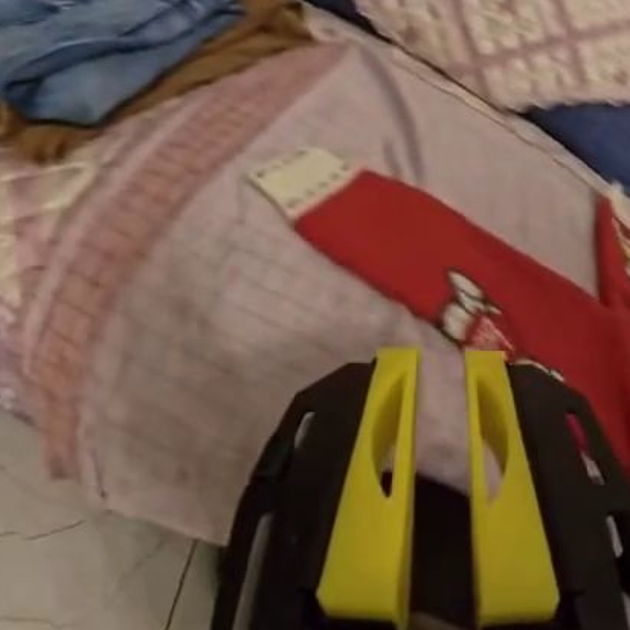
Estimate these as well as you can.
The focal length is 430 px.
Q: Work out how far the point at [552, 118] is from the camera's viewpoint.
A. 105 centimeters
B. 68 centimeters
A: B. 68 centimeters
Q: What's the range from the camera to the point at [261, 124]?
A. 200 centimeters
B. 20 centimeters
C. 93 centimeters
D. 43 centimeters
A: D. 43 centimeters
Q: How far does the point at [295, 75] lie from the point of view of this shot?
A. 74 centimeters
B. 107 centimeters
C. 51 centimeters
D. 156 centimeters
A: C. 51 centimeters
